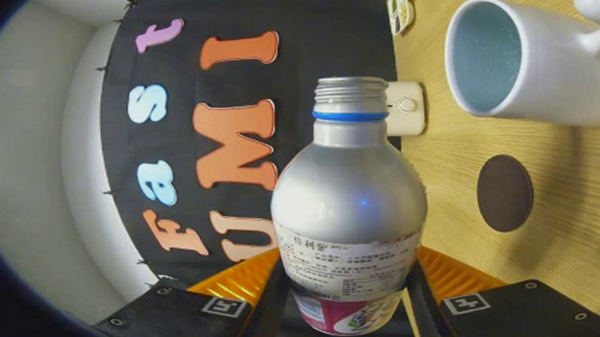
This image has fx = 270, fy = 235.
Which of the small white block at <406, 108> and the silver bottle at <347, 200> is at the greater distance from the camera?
small white block
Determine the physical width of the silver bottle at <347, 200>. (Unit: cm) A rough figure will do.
6
